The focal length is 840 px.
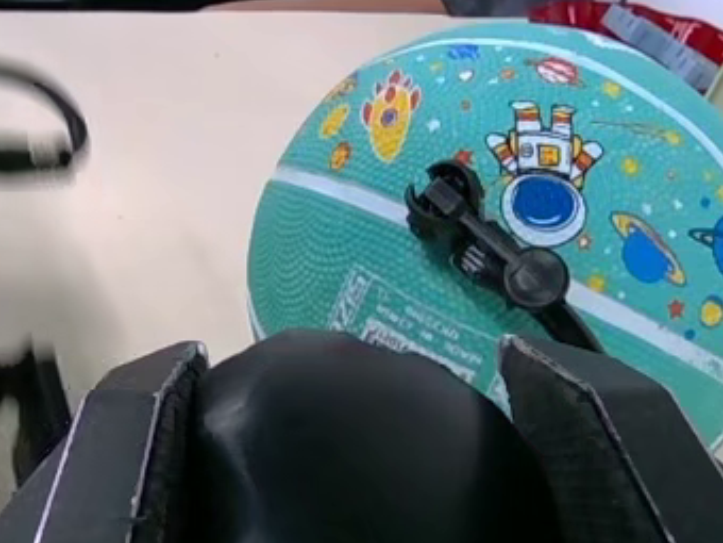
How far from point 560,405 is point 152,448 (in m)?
0.04

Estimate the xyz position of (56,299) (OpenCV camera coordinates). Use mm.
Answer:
(-133, 12, 347)

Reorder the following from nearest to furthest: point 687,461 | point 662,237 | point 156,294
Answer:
point 687,461, point 662,237, point 156,294

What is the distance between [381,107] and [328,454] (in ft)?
0.60

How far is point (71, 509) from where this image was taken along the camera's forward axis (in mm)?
61

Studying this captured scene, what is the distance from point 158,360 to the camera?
0.281ft

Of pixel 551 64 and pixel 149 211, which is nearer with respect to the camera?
pixel 551 64

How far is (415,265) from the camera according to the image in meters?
0.23

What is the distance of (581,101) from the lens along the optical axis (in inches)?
9.20

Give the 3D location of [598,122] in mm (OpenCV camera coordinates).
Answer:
(62, -39, 230)

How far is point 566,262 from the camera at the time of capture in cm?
21.7

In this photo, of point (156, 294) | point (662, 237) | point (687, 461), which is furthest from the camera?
point (156, 294)

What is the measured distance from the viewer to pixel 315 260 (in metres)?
0.25

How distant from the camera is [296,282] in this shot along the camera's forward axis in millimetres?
251

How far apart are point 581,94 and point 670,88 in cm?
3.1

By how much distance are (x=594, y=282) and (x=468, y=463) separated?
149mm

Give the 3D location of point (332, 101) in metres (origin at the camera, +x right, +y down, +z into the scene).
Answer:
(-0.010, -0.054, 0.266)

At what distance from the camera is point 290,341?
8.9 cm

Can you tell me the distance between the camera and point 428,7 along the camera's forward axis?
1043mm

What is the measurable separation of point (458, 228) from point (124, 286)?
0.21m

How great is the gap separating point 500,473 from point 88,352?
273mm

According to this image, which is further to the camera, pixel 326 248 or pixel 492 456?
pixel 326 248
